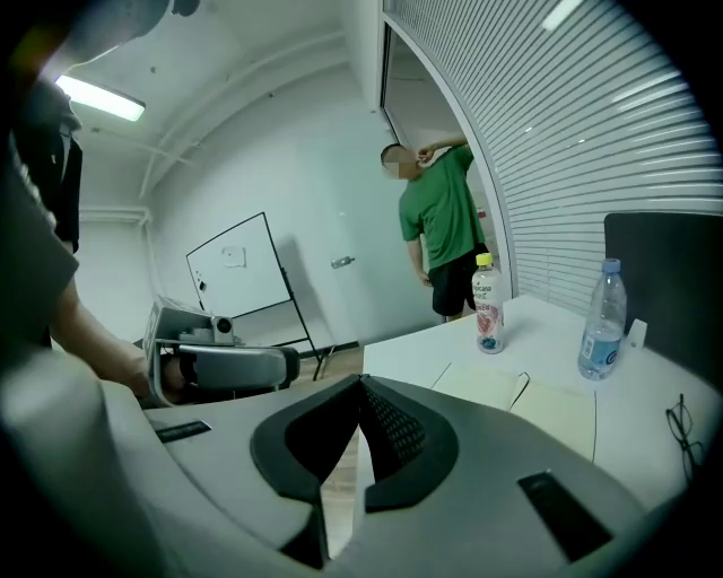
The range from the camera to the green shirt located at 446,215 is 33.3 in.
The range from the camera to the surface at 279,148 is 58.7 in.
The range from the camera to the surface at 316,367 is 65.0 in.
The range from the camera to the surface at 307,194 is 63.6 in.
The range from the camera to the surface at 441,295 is 40.4 in.
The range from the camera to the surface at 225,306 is 62.5 in.
